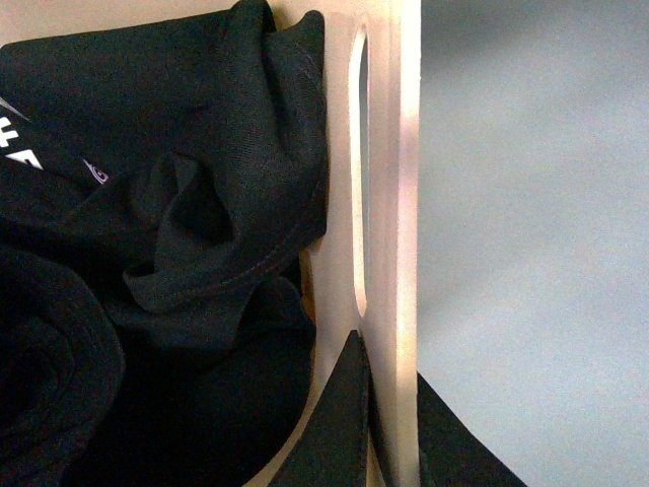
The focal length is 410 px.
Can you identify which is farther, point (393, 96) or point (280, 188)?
point (280, 188)

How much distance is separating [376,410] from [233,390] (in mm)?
121

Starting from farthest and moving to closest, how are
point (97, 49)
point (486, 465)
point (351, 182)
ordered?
point (97, 49)
point (351, 182)
point (486, 465)

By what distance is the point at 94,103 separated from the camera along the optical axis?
0.193 metres

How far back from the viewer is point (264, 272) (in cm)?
14.6

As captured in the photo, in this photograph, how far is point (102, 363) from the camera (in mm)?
187

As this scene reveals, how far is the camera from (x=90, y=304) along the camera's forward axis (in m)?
0.192

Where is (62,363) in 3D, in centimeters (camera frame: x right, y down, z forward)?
(-12.8, 5.7, 19.6)

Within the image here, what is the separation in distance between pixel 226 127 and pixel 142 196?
92 millimetres

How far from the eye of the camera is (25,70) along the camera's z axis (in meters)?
0.188

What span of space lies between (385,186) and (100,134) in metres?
0.190

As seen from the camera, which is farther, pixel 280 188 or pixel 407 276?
pixel 280 188

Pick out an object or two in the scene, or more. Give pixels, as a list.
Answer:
- slot handle [357,163]

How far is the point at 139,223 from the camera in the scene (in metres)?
0.204

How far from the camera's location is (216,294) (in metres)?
0.157

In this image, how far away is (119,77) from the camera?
7.34 inches

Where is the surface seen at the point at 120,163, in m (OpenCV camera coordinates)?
(-0.109, -0.045, 0.214)

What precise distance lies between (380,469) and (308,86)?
10.7cm
